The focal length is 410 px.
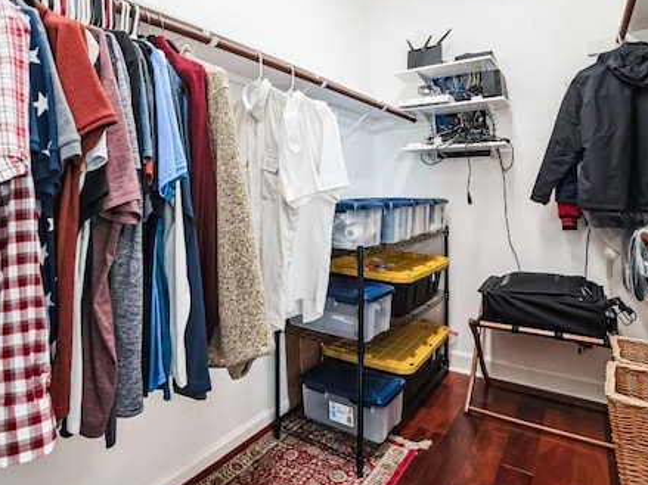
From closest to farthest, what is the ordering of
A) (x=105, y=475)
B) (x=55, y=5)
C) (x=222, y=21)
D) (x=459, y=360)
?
1. (x=55, y=5)
2. (x=105, y=475)
3. (x=222, y=21)
4. (x=459, y=360)

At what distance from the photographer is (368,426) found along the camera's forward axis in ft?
6.06

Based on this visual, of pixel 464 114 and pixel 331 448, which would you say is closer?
pixel 331 448

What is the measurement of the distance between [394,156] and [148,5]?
186 centimetres

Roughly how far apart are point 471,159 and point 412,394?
54.7 inches

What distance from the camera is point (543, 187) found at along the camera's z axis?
7.20 feet

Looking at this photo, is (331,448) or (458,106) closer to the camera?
(331,448)

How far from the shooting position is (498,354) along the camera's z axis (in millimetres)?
2589

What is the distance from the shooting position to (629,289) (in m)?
2.27

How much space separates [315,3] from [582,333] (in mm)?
2027

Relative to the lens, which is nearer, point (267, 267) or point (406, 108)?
point (267, 267)

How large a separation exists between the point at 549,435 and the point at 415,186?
4.88 feet

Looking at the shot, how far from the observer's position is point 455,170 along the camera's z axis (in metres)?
2.61

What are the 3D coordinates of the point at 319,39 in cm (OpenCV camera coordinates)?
(-3, -110, 219)

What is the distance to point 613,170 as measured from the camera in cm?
199

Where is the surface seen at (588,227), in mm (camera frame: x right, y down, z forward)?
(1366, -84, 2339)

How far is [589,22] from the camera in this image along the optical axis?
2228 millimetres

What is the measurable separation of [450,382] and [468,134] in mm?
1449

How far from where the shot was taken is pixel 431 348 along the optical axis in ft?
7.05

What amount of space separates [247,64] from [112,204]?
3.18 ft

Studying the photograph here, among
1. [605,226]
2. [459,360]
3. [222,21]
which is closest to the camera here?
[222,21]

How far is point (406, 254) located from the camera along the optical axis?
246cm

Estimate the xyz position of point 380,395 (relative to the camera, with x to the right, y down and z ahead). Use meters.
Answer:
(0.23, 0.66, 1.84)
